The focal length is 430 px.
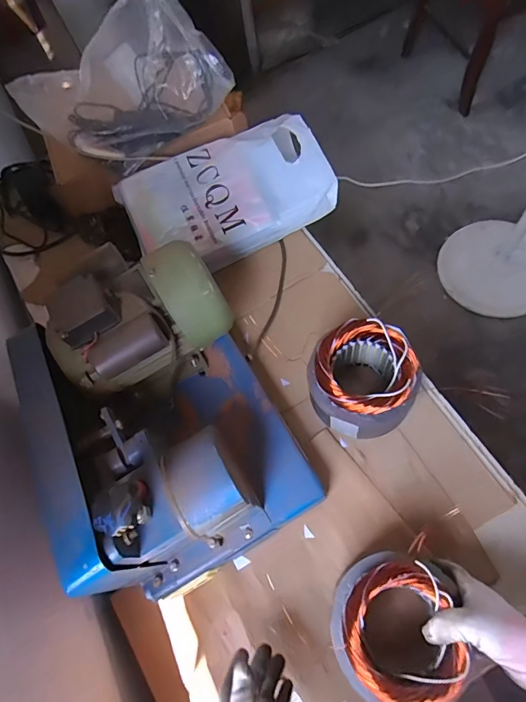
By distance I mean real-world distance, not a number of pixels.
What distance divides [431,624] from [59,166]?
0.924 metres

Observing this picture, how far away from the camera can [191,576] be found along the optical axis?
56.3 cm

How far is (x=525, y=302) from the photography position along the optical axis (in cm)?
154.4

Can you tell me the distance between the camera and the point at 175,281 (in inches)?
22.16

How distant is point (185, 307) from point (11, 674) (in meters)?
0.431

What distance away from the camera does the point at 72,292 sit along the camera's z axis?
1.797 feet

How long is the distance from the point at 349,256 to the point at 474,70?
3.333ft

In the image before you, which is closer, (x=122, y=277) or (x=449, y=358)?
(x=122, y=277)

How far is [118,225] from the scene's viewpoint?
2.721 ft

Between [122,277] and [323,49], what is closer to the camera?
[122,277]

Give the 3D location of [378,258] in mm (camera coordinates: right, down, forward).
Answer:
(421, -339, 1579)

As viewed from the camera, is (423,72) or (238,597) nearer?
(238,597)

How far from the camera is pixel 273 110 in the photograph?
198.0 cm

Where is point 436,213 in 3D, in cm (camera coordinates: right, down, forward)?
(68.3, -54.0, 170.1)

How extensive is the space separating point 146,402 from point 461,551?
19.11 inches

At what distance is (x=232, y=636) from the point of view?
0.576 metres

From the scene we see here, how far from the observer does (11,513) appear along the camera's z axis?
1.767ft

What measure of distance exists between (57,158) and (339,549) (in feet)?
2.745

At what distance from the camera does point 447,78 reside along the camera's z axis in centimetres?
184.7

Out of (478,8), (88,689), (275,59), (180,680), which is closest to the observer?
(88,689)

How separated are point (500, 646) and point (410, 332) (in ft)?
3.759

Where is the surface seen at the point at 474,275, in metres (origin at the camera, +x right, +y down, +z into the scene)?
(0.774, -0.277, 1.580)

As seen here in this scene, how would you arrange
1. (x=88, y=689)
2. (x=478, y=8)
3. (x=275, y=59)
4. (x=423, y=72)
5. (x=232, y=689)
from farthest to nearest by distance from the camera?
1. (x=275, y=59)
2. (x=423, y=72)
3. (x=478, y=8)
4. (x=88, y=689)
5. (x=232, y=689)
